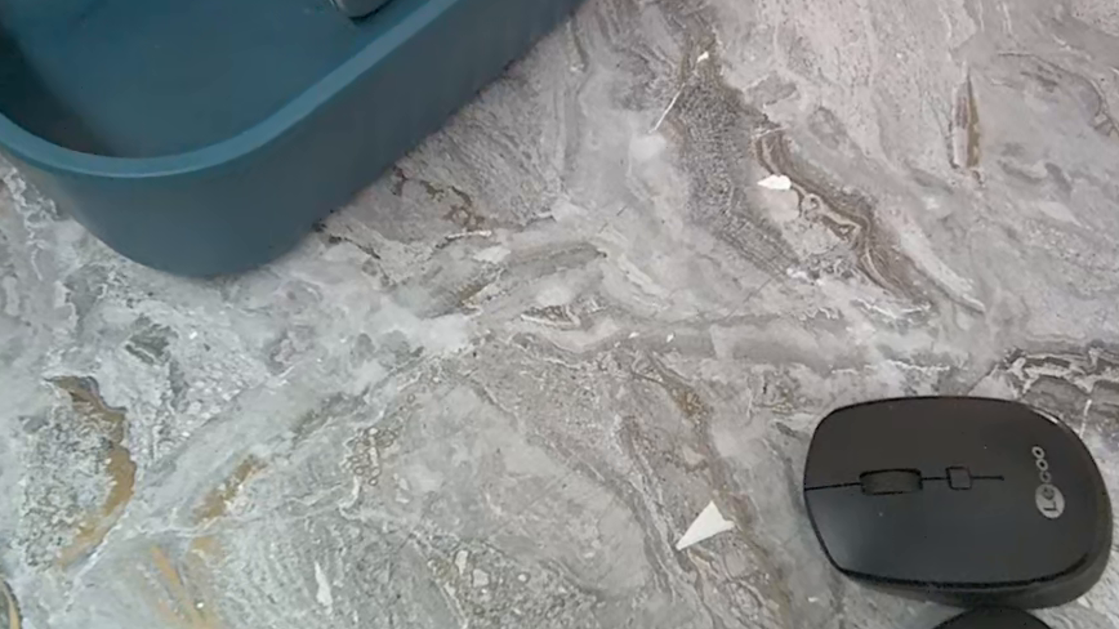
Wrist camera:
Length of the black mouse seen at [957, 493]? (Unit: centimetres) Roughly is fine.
Approximately 9 centimetres
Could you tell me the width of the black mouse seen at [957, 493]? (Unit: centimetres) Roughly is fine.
Approximately 6 centimetres
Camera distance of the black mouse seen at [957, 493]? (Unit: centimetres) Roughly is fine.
Approximately 25 centimetres
